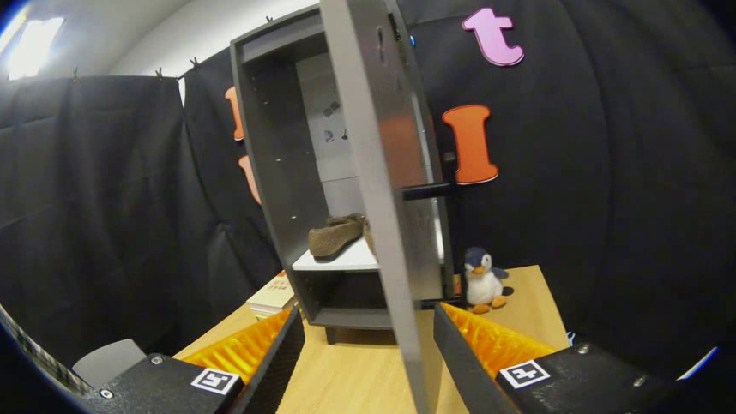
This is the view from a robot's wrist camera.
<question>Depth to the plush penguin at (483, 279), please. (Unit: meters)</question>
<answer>0.716 meters</answer>
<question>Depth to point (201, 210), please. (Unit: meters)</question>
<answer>1.160 meters</answer>
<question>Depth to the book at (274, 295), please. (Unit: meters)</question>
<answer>0.834 meters</answer>
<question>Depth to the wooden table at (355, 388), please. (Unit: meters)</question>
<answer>0.510 meters</answer>
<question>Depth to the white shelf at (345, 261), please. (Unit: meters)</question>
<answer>0.586 meters</answer>
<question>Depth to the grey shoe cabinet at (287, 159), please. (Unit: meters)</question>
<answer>0.658 meters</answer>
